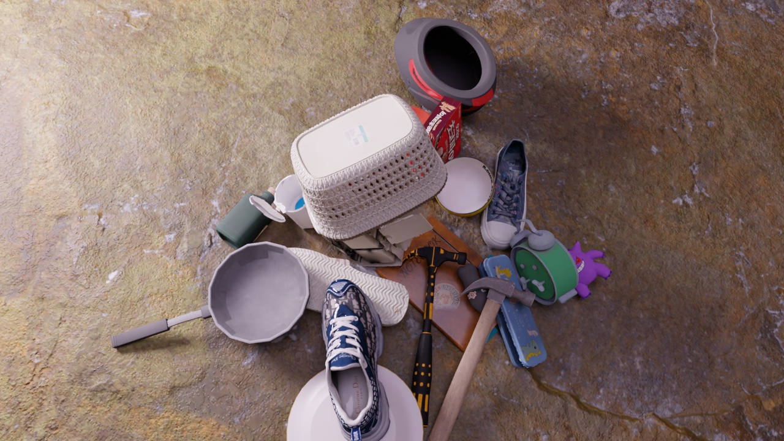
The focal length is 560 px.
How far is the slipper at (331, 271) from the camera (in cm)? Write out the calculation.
Edge pixels: (293, 253), (405, 287)
Physical size parallel to the image plane ≈ 21.1 cm
Apparent size = √((405 − 293)² + (287 − 253)²) = 117 px
Distance = focal length × physical size / apparent size = 560 × 21.1 / 117 = 101.0 cm
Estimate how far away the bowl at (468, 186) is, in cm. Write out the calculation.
Edge pixels: (464, 156), (464, 216)
Physical size parallel to the image plane ≈ 11.8 cm
Apparent size = 216 − 156 = 60 px
Distance = focal length × physical size / apparent size = 560 × 11.8 / 60 = 110.1 cm
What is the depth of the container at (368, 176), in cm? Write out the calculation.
Edge pixels: (303, 198), (428, 135)
Physical size parallel to the image plane ≈ 22.7 cm
Apparent size = √((428 − 303)² + (198 − 135)²) = 140 px
Distance = focal length × physical size / apparent size = 560 × 22.7 / 140 = 90.8 cm
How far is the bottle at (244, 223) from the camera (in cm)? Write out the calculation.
Edge pixels: (271, 193), (226, 243)
Physical size parallel to the image plane ≈ 12.5 cm
Apparent size = √((271 − 226)² + (243 − 193)²) = 67 px
Distance = focal length × physical size / apparent size = 560 × 12.5 / 67 = 104.5 cm
